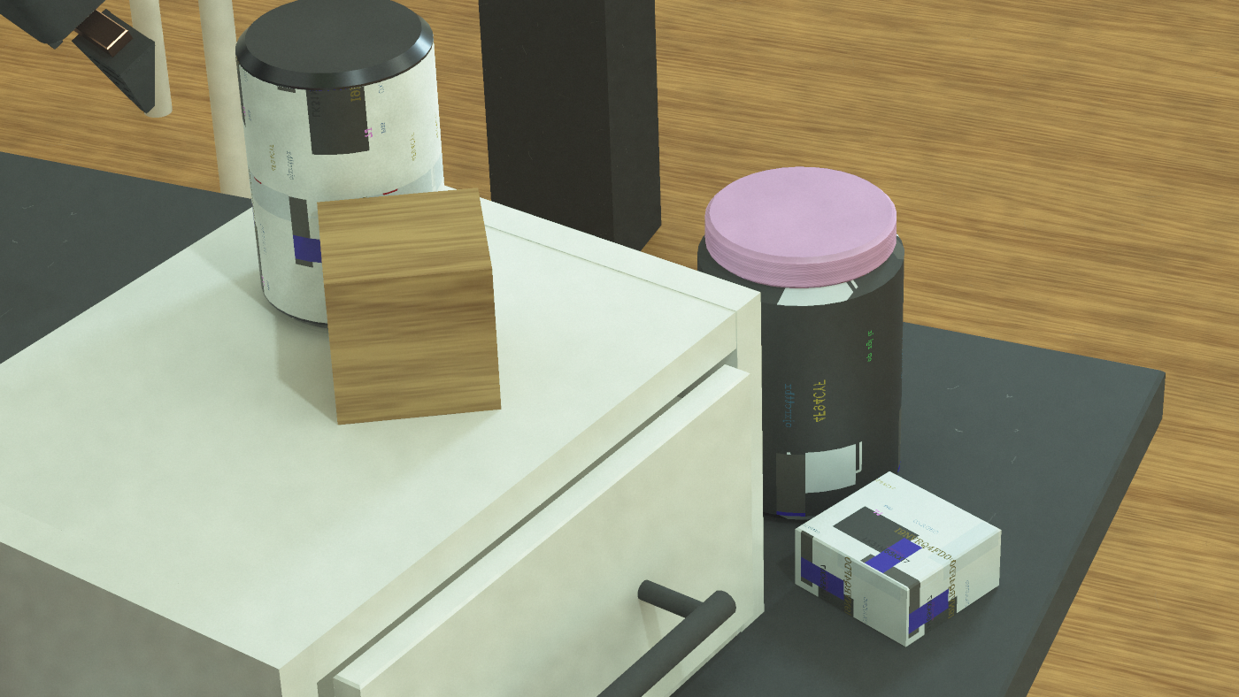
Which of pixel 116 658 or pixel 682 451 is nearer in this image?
pixel 116 658

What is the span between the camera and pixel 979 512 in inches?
52.09

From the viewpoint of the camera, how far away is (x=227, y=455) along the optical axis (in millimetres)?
1103

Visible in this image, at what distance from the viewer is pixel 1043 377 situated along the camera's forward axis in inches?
55.59

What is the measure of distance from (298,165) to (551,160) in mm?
1548

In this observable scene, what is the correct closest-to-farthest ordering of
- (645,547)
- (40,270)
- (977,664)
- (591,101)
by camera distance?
(645,547) < (977,664) < (40,270) < (591,101)

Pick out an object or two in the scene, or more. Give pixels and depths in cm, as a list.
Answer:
- can (331, 127): 112.2 cm
- box (897, 557): 124.7 cm

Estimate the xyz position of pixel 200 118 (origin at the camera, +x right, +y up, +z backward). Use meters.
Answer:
(-0.413, 0.227, -3.017)

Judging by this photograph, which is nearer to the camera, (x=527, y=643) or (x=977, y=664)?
(x=527, y=643)

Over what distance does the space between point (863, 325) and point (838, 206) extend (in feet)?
0.173

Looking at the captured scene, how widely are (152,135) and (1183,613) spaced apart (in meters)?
1.193

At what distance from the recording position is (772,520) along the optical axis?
1.323m

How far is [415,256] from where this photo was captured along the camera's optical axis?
1.100 m

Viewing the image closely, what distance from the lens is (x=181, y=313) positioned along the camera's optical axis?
118.8 cm

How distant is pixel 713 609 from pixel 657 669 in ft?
0.126

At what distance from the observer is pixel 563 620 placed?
3.652 ft

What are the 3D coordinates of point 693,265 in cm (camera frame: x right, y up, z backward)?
(6.6, 7.4, -274.5)

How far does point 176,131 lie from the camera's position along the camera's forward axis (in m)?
2.995
